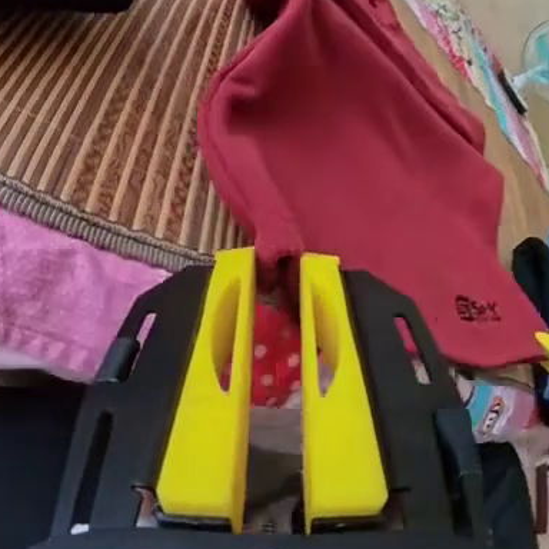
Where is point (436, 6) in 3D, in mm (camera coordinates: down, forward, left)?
(-858, 1055, -519)

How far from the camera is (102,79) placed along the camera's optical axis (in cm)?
21.5

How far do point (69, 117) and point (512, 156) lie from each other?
3.881 ft

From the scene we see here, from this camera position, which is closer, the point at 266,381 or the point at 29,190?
the point at 29,190

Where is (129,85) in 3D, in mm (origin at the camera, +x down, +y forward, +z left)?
(-118, 226, 92)

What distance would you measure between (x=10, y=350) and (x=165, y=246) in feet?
0.314

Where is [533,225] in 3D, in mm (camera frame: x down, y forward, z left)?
(-129, 943, -698)

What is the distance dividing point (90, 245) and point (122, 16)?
174 mm

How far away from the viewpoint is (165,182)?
0.225 meters

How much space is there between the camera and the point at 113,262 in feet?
0.639

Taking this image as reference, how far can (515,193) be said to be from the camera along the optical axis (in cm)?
89.8

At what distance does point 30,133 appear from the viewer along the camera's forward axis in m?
0.177

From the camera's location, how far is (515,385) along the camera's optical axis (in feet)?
1.642

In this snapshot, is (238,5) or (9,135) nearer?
(9,135)

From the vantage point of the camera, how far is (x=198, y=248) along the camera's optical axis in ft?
0.735

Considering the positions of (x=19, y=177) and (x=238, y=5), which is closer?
(x=19, y=177)

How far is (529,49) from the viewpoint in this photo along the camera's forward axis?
1.344 metres

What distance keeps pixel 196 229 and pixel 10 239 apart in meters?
0.101

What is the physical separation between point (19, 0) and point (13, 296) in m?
0.160

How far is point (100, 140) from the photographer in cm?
20.4

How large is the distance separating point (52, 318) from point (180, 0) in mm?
270
